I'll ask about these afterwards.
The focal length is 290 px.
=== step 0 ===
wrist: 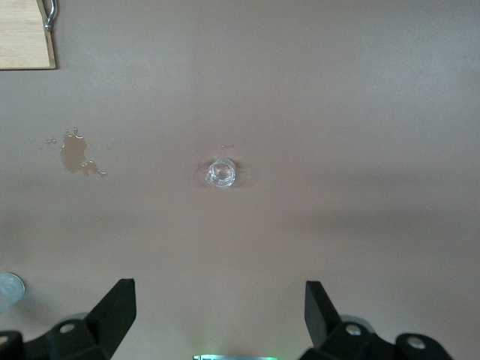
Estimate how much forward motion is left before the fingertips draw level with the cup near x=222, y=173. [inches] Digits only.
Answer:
16
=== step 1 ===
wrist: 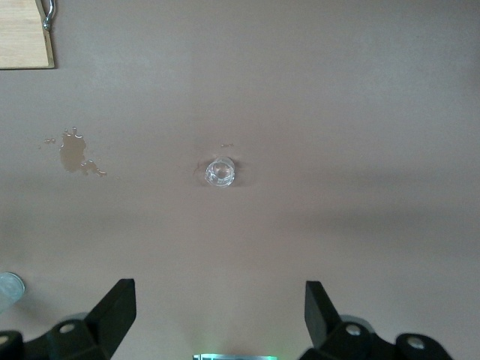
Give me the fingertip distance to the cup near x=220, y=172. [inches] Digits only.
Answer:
16
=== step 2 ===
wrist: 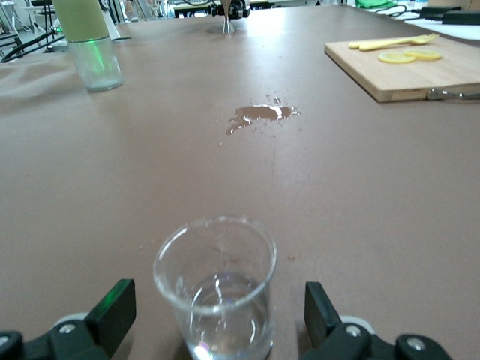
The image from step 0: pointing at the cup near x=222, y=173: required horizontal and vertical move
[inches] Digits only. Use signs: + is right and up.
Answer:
[-1, 1]
